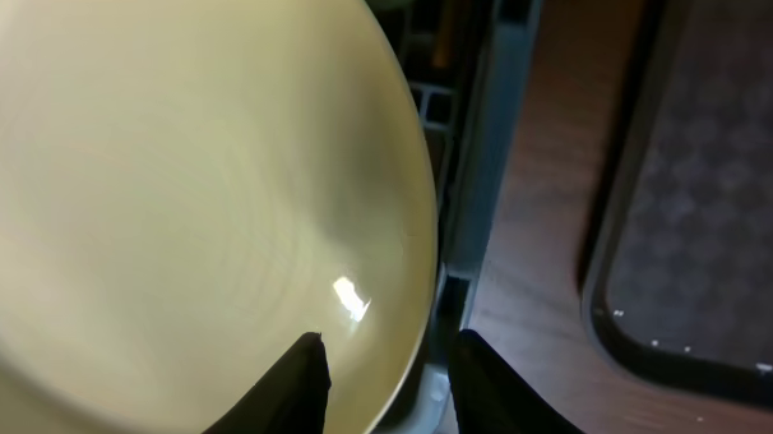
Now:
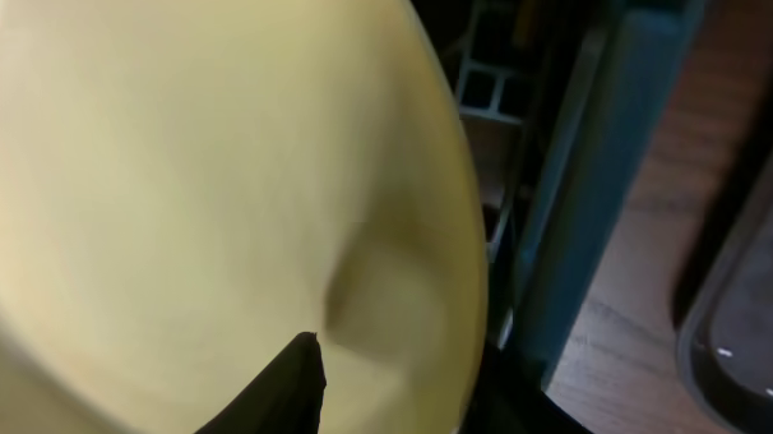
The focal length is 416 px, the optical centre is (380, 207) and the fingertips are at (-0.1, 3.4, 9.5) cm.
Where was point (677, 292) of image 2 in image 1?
[578, 269]
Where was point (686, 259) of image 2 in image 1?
[581, 242]
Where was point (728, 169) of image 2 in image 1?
[602, 165]
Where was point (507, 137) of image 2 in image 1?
[436, 141]
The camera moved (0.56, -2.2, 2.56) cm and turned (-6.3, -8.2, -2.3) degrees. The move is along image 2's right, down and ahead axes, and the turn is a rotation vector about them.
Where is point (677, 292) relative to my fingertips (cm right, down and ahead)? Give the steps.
In image 1: (578, 269)
Lens distortion: small
Corrected for the turn = (578, 269) rotated by (6.3, 8.2, 2.3) degrees = (652, 236)
Disparity in y = 236 - 292 = -56 px
Pixels from centre = 236 - 207 = 29 px
Depth = (focal length * move down - pixels from centre * move ahead) / disparity = (416 * (-2.2) - 29 * 2.56) / (-56) = (-915.2 - 74.24) / (-56) = -989.44 / (-56) = 17.7 cm
Right of the camera ~ 12.8 cm
Down from the camera ~ 3.7 cm
From the fingertips = (right, down, depth) - fingertips = (12.8, 3.7, 17.7) - (-0.1, 3.4, 9.5) = (12.9, 0.3, 8.2) cm
Would the fingertips close on that exact spot? no
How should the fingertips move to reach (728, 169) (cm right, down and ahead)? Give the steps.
In image 1: (602, 165)
Lens distortion: small
Corrected for the turn = (602, 165) rotated by (6.3, 8.2, 2.3) degrees = (693, 123)
Disparity in y = 123 - 169 = -46 px
Pixels from centre = 123 - 207 = -84 px
Depth = (focal length * move down - pixels from centre * move ahead) / disparity = (416 * (-2.2) - (-84) * 2.56) / (-46) = (-915.2 - (-215.04)) / (-46) = -700.16 / (-46) = 15.2 cm
Right of the camera ~ 12.9 cm
Down from the camera ~ -1.4 cm
From the fingertips = (right, down, depth) - fingertips = (12.9, -1.4, 15.2) - (-0.1, 3.4, 9.5) = (13.0, -4.8, 5.7) cm
Would the fingertips close on that exact spot? no
